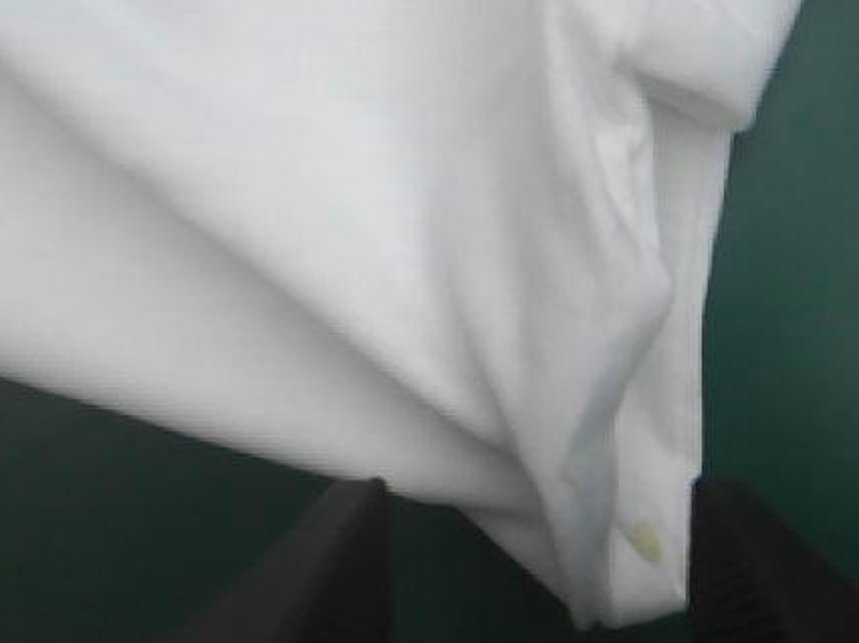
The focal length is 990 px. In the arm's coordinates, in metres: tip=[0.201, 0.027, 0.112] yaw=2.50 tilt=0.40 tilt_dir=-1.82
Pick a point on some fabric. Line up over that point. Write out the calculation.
Fabric: at (309, 160)
Going straight down, the gripper lands at: (538, 537)
Offset right in the image ~ -0.042 m
Offset up in the image ~ 0.053 m
Image right, in the arm's axes = (cos(yaw), sin(yaw)) = (cos(2.50), sin(2.50)) = (-0.801, 0.598)
Image up, in the arm's axes = (-sin(yaw), cos(yaw)) = (-0.598, -0.801)
Move = offset right * image right + offset up * image up = -0.042 * (-0.801, 0.598) + 0.053 * (-0.598, -0.801) = (0.002, -0.068) m
Goal = tip + move = (0.201, 0.027) + (0.002, -0.068) = (0.203, -0.041) m
Distance to move = sqrt(0.002**2 + (-0.068)**2) = 0.068 m
Already lined up (within 0.02 m)? 0.068 >= 0.02, so no
